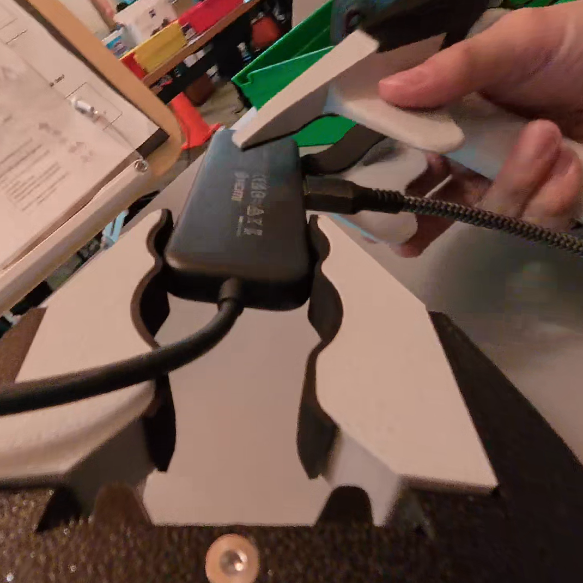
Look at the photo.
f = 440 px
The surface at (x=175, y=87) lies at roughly 188.9 cm from the camera.
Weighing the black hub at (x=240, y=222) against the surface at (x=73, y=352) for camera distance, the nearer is the surface at (x=73, y=352).
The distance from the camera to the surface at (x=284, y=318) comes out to 30.9 cm.
